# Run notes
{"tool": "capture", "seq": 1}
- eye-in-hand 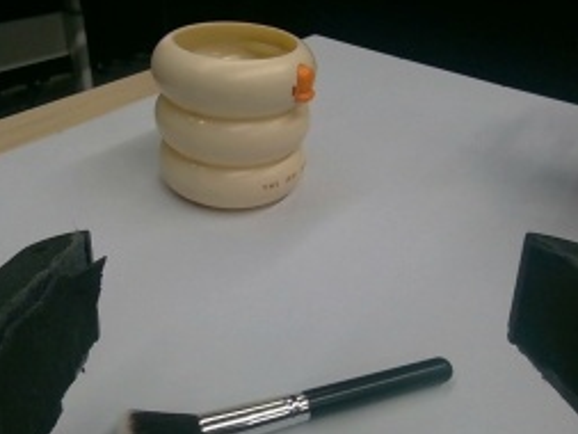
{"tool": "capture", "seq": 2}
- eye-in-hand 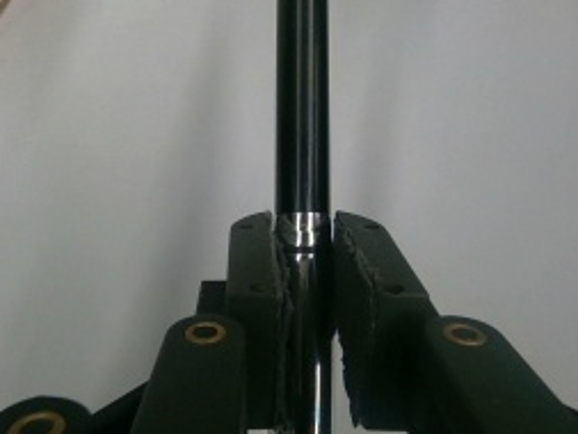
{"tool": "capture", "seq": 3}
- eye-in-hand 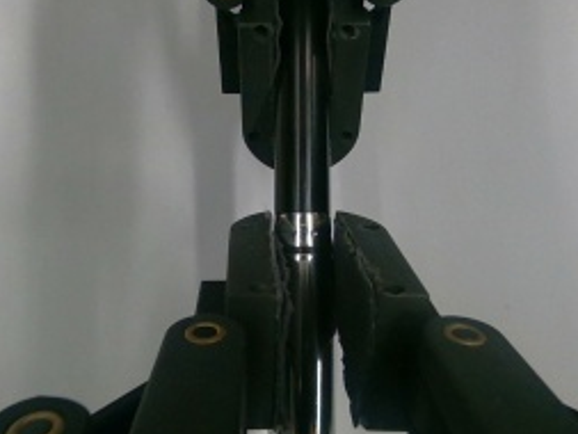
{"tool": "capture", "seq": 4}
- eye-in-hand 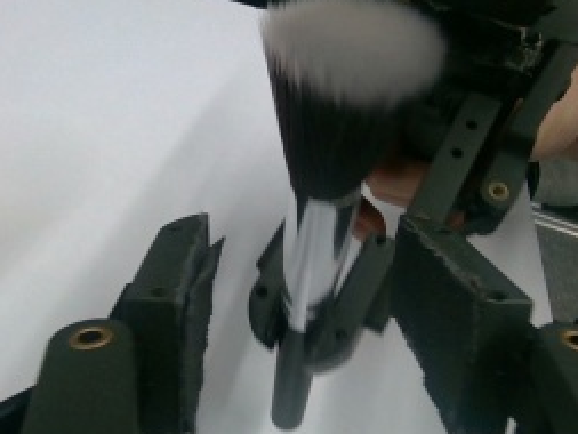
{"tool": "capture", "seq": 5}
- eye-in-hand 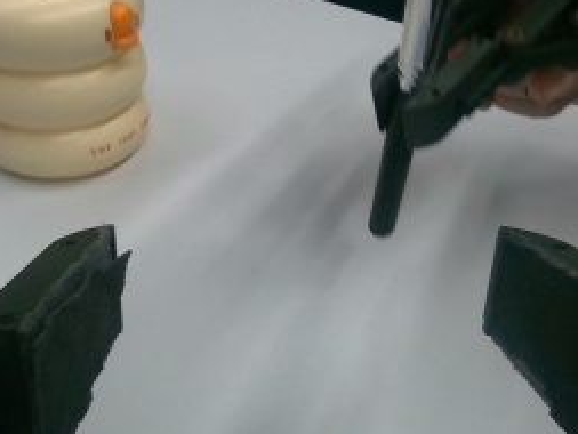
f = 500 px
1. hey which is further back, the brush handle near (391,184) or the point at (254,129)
The point at (254,129)
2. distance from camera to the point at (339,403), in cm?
20.5 centimetres
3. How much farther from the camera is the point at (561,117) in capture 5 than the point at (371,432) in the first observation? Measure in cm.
20.9 centimetres
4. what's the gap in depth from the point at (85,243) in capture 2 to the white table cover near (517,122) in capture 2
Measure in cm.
3.2 centimetres
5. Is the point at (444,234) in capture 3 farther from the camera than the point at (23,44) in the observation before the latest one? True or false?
False
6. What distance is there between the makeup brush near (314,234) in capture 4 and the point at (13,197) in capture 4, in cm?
22.3 centimetres
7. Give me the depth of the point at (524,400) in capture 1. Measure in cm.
23.5 centimetres
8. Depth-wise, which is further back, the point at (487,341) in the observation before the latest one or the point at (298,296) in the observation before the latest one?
The point at (298,296) in the observation before the latest one
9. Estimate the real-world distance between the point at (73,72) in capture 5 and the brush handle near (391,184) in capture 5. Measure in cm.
16.3 centimetres
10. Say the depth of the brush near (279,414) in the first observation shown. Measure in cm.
20.5 centimetres
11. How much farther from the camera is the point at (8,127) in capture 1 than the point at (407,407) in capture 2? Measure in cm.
36.6 centimetres
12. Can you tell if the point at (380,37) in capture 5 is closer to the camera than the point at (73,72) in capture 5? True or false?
False
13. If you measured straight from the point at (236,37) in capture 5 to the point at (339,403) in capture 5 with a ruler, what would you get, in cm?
34.6 centimetres
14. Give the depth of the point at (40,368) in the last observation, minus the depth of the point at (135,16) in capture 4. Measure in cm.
-35.7 centimetres
